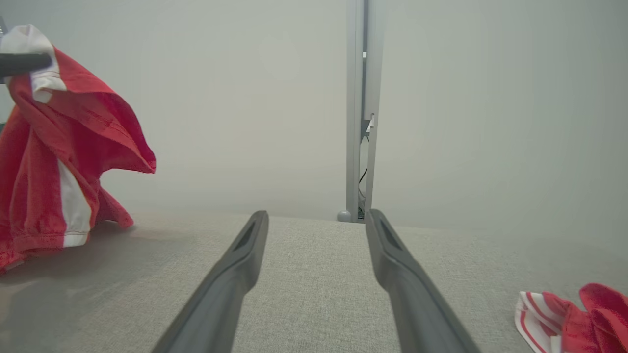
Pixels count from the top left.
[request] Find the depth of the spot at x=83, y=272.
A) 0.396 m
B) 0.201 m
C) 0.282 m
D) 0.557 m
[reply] C
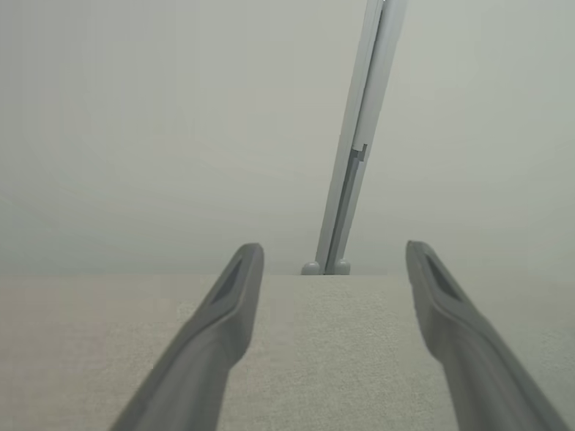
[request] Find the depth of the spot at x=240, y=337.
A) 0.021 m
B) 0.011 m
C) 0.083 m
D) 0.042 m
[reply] C
